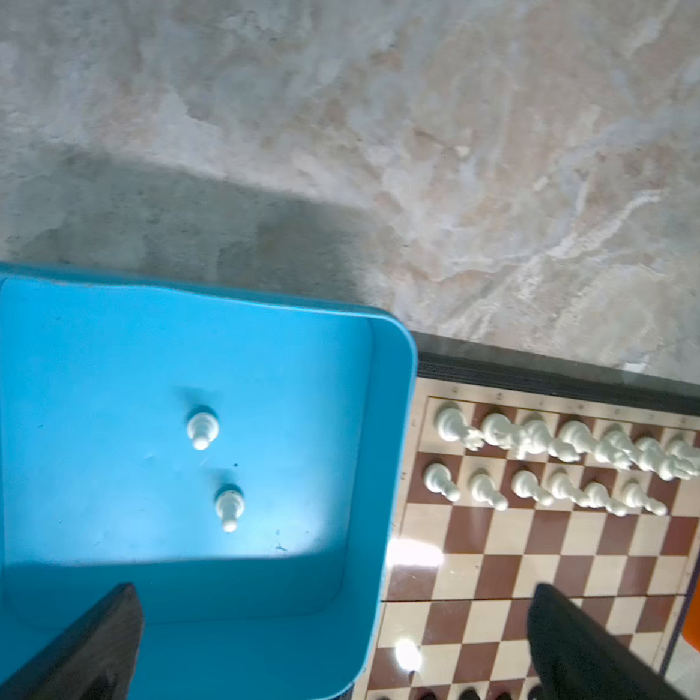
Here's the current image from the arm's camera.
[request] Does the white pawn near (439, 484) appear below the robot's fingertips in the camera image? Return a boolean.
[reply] False.
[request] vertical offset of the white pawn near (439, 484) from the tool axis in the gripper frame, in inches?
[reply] You'd move 2.7 inches down.
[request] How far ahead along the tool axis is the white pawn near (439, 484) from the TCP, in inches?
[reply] Still 4.6 inches.
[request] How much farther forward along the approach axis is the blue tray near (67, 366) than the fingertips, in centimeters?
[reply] It's 11.6 centimeters.
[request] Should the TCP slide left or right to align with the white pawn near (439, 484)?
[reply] I'd say right.
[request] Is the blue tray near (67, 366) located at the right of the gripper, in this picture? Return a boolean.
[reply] False
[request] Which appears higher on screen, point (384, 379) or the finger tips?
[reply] Point (384, 379) is higher in the picture.
